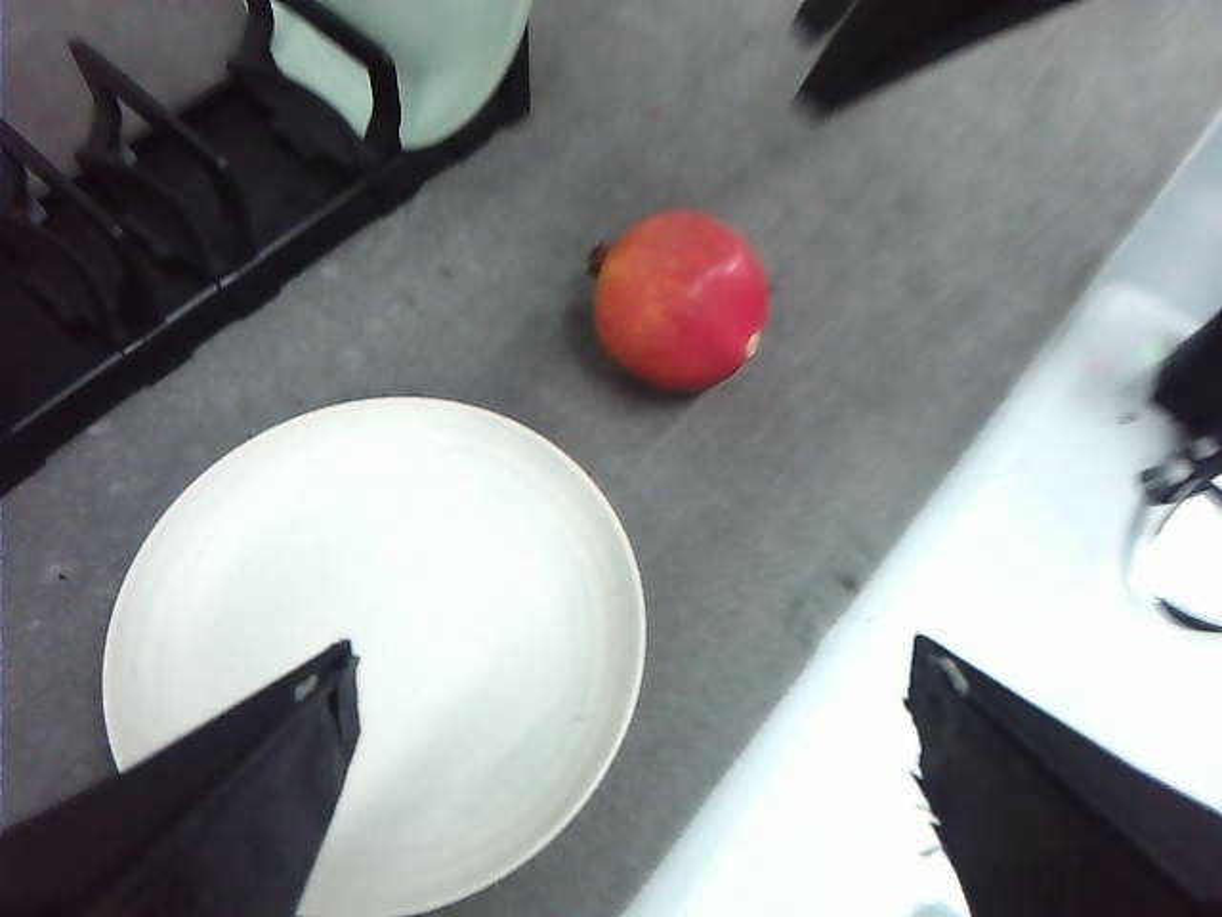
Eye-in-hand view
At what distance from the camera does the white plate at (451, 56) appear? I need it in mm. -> Its depth is about 424 mm.
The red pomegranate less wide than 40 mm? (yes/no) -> no
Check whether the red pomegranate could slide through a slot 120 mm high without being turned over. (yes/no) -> yes
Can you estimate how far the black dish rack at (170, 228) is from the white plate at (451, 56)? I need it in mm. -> Straight line: 158 mm.
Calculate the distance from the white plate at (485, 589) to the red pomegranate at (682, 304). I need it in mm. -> Around 147 mm, point to point.
